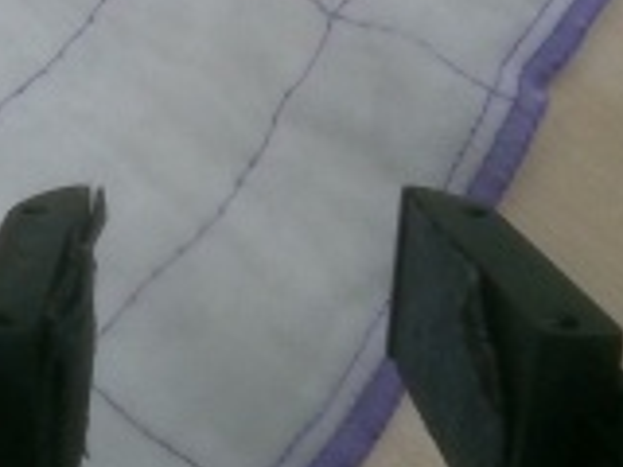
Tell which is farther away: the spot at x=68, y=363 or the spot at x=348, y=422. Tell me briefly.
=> The farther one is the spot at x=348, y=422.
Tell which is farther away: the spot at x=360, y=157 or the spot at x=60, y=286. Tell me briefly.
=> The farther one is the spot at x=360, y=157.
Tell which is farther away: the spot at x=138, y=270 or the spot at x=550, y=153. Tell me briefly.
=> The farther one is the spot at x=550, y=153.
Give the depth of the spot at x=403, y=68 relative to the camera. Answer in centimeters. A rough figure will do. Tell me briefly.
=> Roughly 18 centimeters.
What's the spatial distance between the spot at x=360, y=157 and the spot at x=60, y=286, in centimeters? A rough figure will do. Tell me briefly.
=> The distance is about 10 centimeters.
